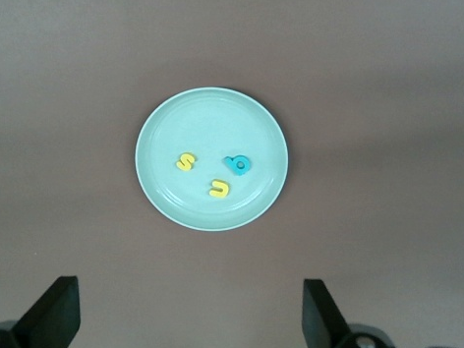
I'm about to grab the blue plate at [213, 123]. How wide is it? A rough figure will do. 20 cm
